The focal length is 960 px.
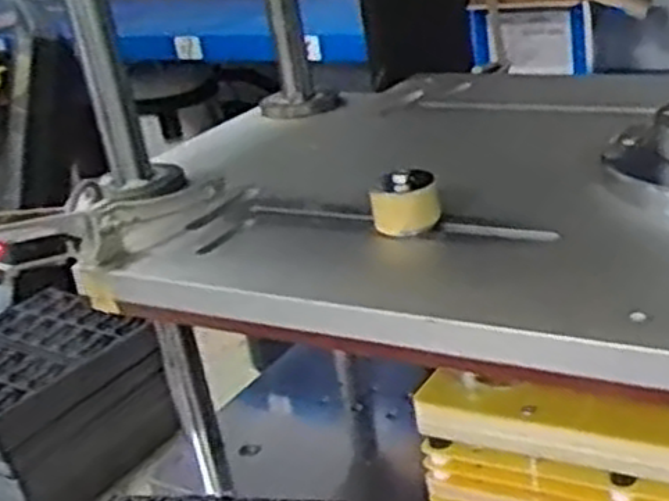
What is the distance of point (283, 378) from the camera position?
0.75 meters

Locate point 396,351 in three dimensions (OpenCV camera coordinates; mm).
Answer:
(27, 44, 414)

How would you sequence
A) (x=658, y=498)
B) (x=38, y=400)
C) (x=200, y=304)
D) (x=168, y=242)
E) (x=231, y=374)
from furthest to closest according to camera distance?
(x=231, y=374)
(x=38, y=400)
(x=168, y=242)
(x=200, y=304)
(x=658, y=498)

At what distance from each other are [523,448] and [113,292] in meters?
0.22

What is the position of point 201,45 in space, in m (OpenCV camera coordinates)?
(-0.236, -0.371, 1.757)

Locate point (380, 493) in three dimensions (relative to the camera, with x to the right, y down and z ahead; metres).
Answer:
(0.041, 0.209, 0.831)

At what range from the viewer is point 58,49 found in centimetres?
86.0

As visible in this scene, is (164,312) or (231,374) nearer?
(164,312)

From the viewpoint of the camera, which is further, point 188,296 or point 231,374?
point 231,374

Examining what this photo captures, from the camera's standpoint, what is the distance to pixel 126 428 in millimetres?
804

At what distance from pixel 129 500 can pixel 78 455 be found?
154mm

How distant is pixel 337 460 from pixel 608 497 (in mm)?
410

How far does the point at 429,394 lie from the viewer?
17.97 inches

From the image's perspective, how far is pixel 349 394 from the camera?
76.1 cm

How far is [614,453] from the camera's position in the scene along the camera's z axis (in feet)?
1.35

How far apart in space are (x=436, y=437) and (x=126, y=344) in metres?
0.36

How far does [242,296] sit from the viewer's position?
45.6 cm

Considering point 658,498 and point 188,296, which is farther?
point 188,296

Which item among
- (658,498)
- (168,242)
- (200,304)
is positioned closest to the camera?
(658,498)

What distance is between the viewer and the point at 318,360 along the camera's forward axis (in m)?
0.75

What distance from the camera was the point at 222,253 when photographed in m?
0.50

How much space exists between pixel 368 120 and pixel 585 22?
106.0cm

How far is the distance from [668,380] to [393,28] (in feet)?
1.54
